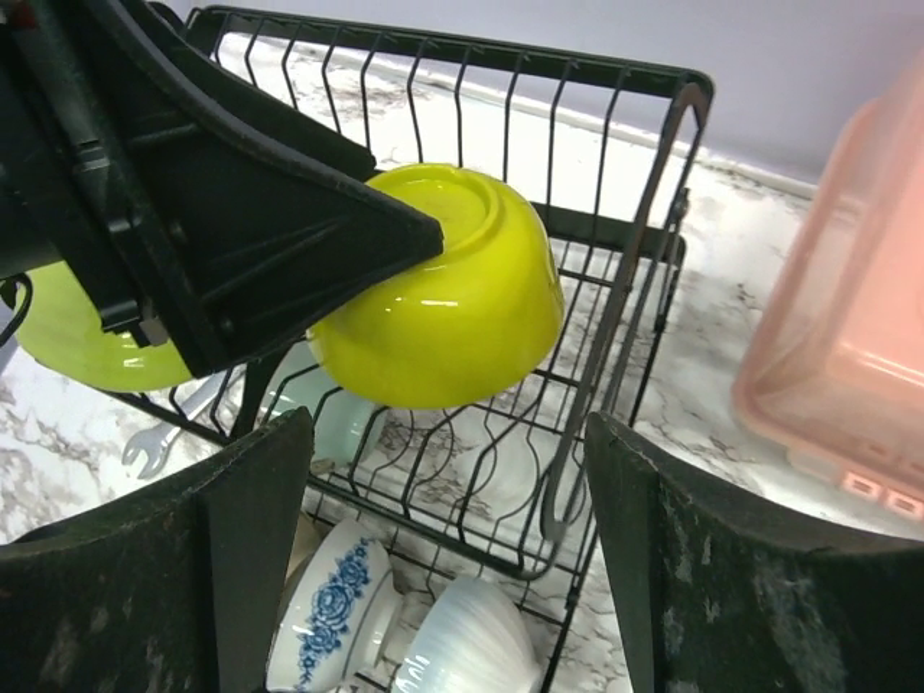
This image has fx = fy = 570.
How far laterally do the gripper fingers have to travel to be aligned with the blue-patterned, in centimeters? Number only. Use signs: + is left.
+7.9
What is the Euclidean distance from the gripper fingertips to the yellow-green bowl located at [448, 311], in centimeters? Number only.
5.7
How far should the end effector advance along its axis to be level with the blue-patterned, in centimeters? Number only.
1.3
